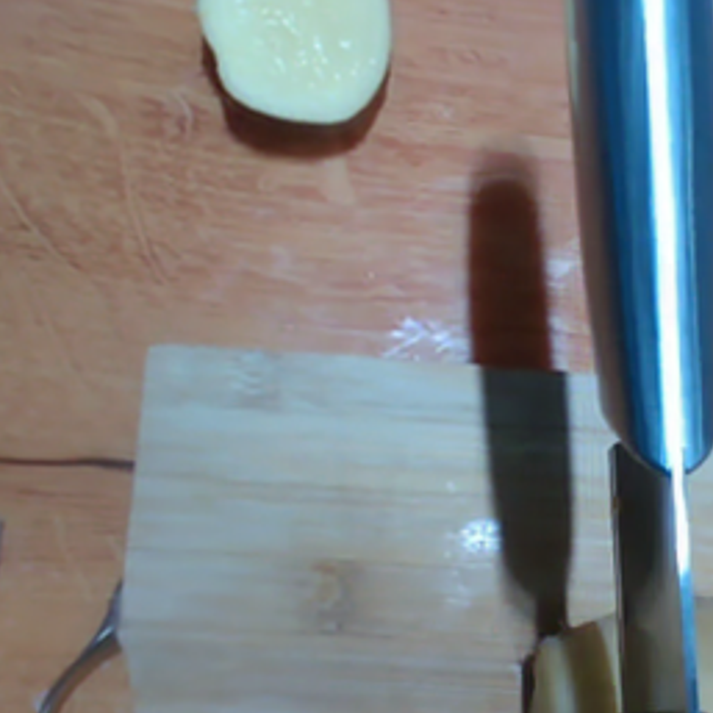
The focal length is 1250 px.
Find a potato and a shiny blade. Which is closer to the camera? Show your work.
Potato: at (298, 12), depth ≈ 34.1 cm
Shiny blade: at (653, 567), depth ≈ 18.7 cm
Compare the depths: 18.7 < 34.1
Closer to the camera: shiny blade
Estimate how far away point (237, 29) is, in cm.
33.6
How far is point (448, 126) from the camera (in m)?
0.362
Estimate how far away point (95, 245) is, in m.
0.352
